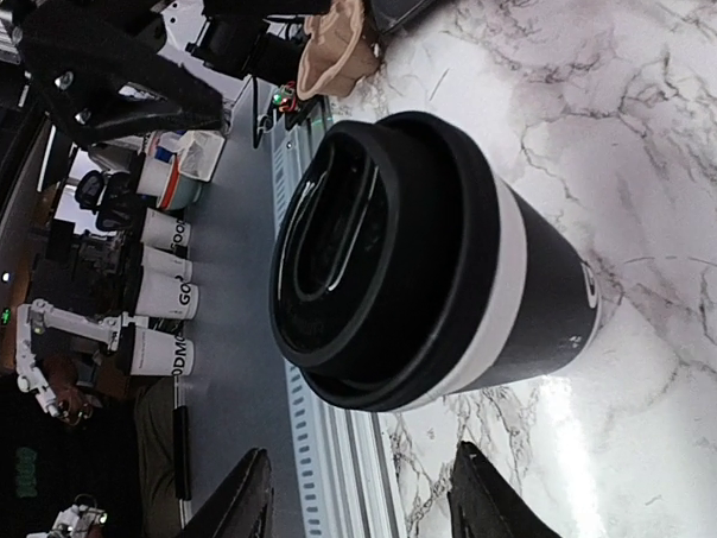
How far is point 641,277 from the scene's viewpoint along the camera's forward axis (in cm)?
14.8

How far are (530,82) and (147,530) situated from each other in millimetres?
1056

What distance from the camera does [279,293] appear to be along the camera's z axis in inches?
5.08

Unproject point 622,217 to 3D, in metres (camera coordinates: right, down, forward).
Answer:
(0.121, -0.023, 0.160)

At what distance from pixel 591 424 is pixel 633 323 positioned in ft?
0.157

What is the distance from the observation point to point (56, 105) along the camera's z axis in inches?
4.63

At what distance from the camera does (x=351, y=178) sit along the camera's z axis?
110mm

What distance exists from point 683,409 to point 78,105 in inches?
10.44

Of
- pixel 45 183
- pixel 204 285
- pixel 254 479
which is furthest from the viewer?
pixel 45 183

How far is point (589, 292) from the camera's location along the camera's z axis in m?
0.141

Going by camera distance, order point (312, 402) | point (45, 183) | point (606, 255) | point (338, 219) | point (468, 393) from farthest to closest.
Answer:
point (45, 183)
point (312, 402)
point (468, 393)
point (606, 255)
point (338, 219)

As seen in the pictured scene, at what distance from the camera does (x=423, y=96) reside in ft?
0.955

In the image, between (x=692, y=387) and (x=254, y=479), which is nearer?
(x=254, y=479)

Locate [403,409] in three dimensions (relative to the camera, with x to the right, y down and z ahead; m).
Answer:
(0.011, 0.036, 0.101)

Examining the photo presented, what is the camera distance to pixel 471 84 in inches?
9.93

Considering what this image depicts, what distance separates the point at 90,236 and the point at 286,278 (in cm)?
356.3

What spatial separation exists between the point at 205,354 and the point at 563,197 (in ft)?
1.751

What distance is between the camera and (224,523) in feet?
0.203

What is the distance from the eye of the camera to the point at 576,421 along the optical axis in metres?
0.158

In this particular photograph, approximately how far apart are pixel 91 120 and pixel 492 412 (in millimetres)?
228

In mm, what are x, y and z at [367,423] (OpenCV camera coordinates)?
(6, 107, 271)

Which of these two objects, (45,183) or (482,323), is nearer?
(482,323)

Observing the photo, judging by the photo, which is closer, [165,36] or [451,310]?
[451,310]
